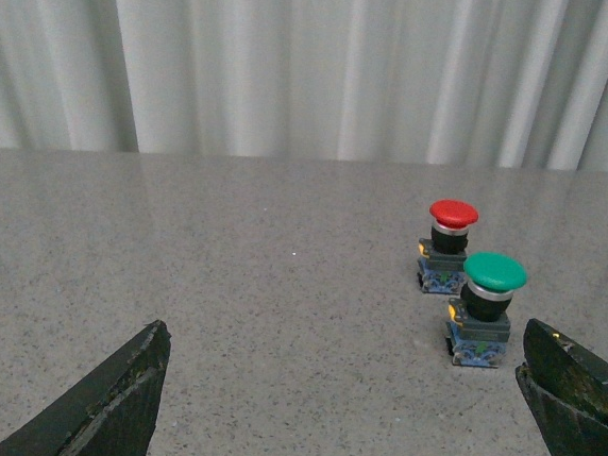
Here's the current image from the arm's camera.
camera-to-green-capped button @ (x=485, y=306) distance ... 0.27 metres
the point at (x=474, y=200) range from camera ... 0.56 metres
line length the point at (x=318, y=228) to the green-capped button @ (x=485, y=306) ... 0.24 metres
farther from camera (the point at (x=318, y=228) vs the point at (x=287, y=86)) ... the point at (x=287, y=86)
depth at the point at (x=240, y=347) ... 0.31 metres
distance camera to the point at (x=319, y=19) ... 0.61 metres
